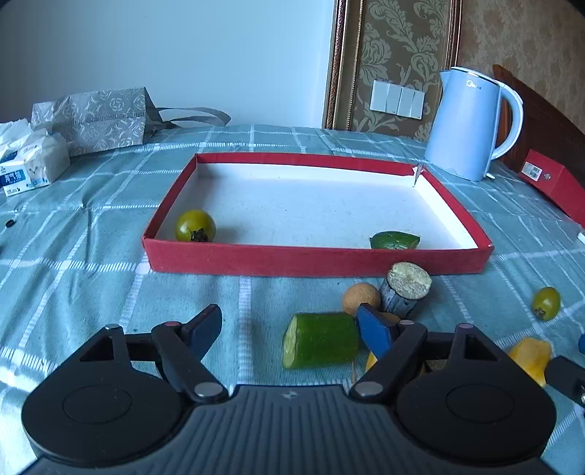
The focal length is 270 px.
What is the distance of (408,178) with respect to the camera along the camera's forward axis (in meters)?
0.361

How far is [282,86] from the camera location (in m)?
0.640

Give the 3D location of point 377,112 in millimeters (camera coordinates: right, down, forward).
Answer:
(248, -368, 682)

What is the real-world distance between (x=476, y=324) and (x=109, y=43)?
97.8 centimetres

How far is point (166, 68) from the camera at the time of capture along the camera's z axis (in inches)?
22.63

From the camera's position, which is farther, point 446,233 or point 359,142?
point 359,142

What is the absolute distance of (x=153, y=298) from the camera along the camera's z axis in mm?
183

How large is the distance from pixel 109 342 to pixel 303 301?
140 millimetres

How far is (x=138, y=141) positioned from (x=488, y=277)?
1.877ft

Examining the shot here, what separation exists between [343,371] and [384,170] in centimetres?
28.8

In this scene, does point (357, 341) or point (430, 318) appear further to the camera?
point (430, 318)

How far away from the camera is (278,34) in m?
0.556

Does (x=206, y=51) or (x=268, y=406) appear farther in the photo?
(x=206, y=51)

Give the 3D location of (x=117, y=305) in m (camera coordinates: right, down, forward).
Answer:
(-0.128, 0.047, 0.171)

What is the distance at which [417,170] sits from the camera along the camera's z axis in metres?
0.356

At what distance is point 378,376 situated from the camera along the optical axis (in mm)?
65

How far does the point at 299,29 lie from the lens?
1.805 ft

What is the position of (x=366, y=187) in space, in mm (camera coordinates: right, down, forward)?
(100, -72, 345)

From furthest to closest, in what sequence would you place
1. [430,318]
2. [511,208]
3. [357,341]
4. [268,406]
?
[511,208]
[430,318]
[357,341]
[268,406]

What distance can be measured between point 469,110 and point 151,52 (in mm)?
789

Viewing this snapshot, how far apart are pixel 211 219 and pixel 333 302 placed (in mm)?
117

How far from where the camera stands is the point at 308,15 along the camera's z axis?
52.5 cm

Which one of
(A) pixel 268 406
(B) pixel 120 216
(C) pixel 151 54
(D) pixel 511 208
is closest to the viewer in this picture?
(A) pixel 268 406
